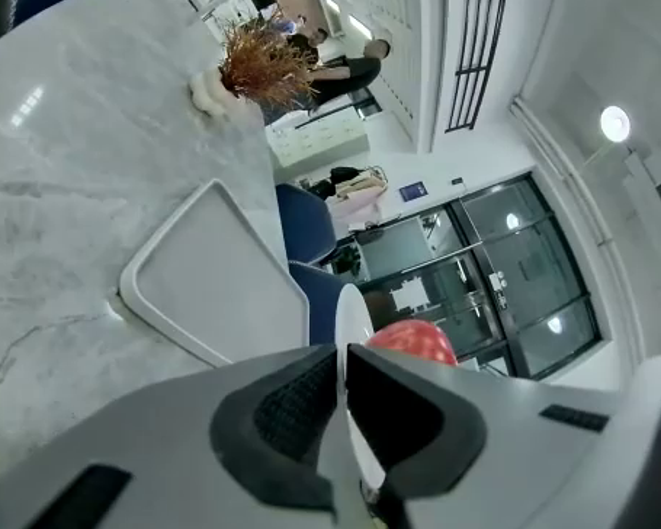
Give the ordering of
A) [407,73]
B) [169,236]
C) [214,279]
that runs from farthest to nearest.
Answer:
[407,73], [214,279], [169,236]

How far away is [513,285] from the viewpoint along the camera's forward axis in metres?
3.031

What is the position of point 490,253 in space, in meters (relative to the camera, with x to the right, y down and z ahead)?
(2.710, -0.134, 3.219)

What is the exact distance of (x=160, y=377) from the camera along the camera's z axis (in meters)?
0.194

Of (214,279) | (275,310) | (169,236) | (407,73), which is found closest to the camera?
(169,236)

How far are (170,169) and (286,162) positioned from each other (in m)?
3.915

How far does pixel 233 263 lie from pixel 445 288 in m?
3.629

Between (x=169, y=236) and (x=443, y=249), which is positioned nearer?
(x=169, y=236)

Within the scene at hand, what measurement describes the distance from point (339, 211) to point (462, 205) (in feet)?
7.242

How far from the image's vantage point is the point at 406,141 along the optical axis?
3.635 m

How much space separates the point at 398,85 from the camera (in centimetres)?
332.1

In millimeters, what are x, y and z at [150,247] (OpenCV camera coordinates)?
(-191, -13, 197)

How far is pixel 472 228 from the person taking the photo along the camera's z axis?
10.783 ft

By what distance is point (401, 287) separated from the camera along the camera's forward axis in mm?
3549

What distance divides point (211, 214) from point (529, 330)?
14.566 feet

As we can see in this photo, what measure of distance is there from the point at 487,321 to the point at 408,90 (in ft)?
13.657

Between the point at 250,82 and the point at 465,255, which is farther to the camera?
the point at 465,255

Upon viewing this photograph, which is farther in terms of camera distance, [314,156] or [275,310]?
[314,156]

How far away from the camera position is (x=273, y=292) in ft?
1.525

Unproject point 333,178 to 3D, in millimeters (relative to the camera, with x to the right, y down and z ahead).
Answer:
(40, -1376, 3319)

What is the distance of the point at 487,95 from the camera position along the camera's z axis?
2628 mm

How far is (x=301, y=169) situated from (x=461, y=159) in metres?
2.972

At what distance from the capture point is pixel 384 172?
11.583 feet
